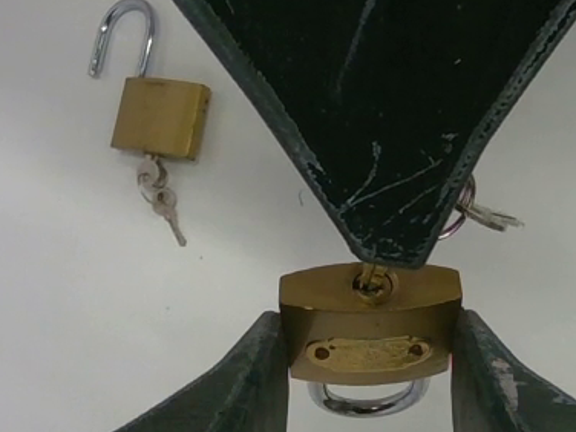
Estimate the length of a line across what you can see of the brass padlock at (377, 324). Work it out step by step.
Actual size ≈ 3.4 cm
Edges: (282, 324), (454, 324)
Size in pixels = 454 − 282 = 172 px
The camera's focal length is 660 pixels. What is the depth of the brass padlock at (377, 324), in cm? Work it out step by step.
Distance = focal length × actual size ÷ size in pixels = 660 × 3.4 ÷ 172 = 13.0 cm
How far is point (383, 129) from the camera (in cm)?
9.6
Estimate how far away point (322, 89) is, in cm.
9.0
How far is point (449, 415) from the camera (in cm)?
36.4
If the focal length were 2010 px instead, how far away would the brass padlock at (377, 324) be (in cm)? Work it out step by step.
Distance = focal length × actual size ÷ size in pixels = 2010 × 3.4 ÷ 172 = 39.7 cm
